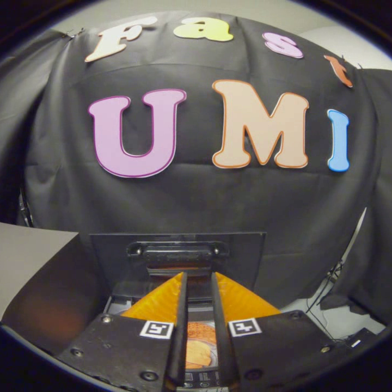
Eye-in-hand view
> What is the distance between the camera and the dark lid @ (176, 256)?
0.29 metres
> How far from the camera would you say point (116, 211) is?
0.54 metres
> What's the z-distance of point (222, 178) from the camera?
0.51 metres
